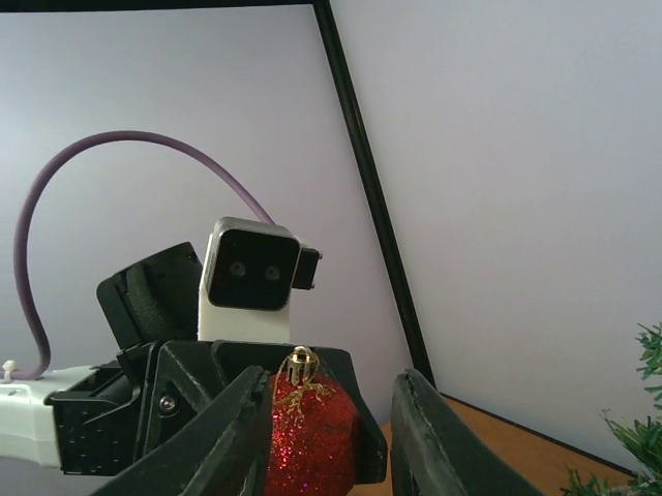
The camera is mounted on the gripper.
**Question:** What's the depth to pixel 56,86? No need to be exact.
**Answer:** It's about 26 inches away.

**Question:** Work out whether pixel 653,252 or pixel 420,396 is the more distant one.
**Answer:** Pixel 653,252 lies farther out.

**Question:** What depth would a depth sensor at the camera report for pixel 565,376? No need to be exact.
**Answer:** I'd estimate 25 inches.

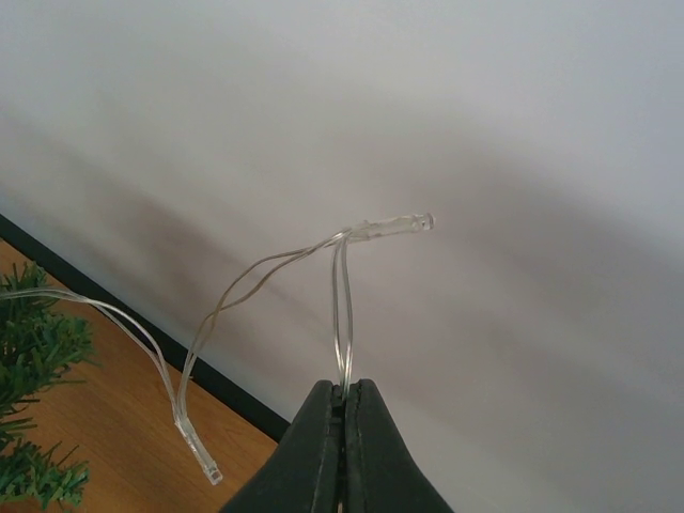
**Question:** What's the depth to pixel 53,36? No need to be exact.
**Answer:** It's about 12 inches away.

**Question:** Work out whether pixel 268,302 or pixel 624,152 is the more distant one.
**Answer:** Pixel 268,302 lies farther out.

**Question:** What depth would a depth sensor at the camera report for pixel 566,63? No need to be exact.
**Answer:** I'd estimate 6 inches.

